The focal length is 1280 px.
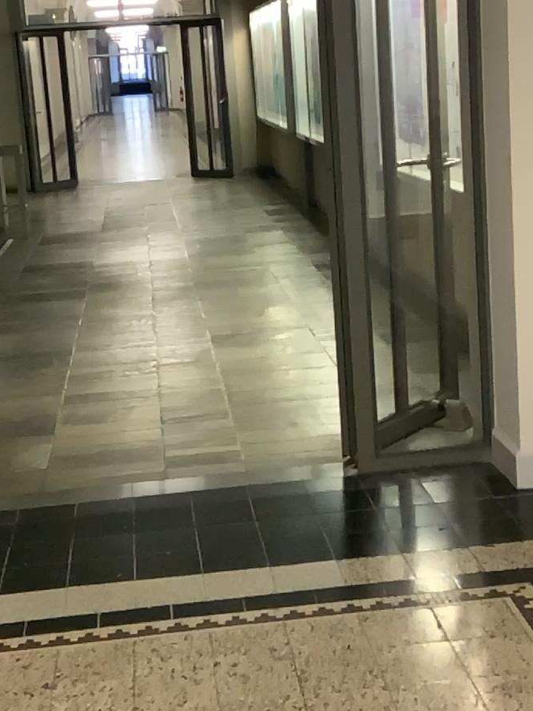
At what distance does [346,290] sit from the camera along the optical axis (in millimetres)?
4520

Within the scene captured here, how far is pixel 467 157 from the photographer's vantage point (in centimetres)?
470

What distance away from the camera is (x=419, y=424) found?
16.3 ft

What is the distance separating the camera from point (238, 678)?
3214mm

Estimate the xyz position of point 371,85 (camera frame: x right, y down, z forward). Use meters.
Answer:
(0.37, -0.95, 4.48)

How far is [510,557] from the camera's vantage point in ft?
12.5

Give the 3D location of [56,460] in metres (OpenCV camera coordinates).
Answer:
(-0.80, 0.40, 4.94)

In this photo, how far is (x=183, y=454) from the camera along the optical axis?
194 inches

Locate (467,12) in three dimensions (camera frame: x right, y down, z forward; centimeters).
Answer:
(71, -120, 445)

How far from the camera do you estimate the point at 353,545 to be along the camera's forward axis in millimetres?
4037

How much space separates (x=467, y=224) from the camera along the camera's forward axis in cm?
484

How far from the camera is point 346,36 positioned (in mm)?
4445
